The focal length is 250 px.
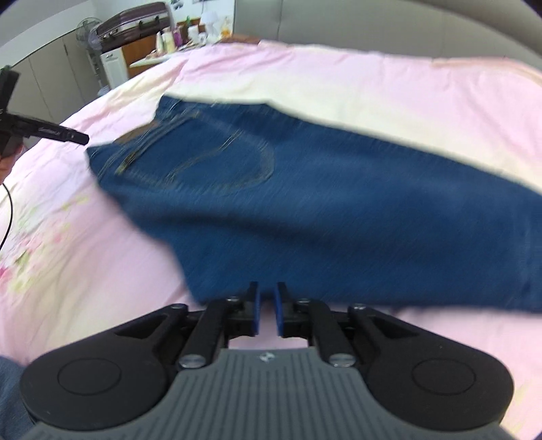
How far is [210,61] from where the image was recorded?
1.852ft

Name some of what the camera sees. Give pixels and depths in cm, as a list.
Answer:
- pink bed cover (84,237): 24.4 cm

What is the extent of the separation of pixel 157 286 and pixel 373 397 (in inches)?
7.81

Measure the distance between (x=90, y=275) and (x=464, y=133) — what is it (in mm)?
569

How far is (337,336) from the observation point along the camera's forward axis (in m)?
0.068

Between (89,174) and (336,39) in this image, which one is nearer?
(89,174)

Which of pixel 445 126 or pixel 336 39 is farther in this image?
pixel 336 39

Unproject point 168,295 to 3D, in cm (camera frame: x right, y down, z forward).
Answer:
(-8.5, 5.7, 19.2)

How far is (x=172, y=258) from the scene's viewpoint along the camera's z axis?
0.214 metres

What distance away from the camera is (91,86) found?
67.52 inches

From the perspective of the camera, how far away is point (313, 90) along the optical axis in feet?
1.316

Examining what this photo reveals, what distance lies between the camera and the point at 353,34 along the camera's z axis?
0.628m

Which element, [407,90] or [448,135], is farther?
[407,90]

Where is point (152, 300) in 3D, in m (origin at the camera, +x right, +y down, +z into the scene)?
(-0.100, 0.062, 0.191)

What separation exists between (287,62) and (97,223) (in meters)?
0.541

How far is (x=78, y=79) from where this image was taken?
60.21 inches

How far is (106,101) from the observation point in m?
0.485

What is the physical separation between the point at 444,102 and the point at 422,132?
0.540 feet
